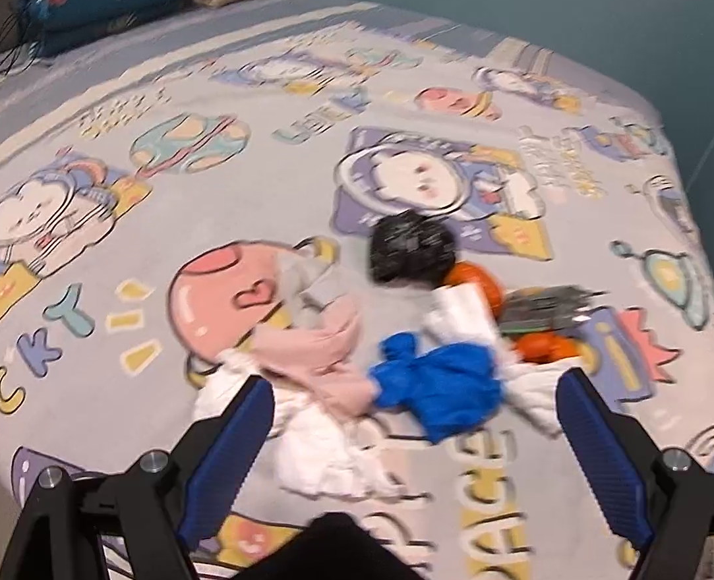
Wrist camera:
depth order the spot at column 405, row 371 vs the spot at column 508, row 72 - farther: The spot at column 508, row 72
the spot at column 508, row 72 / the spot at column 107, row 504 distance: 111.3 cm
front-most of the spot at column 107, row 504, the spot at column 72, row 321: The spot at column 107, row 504
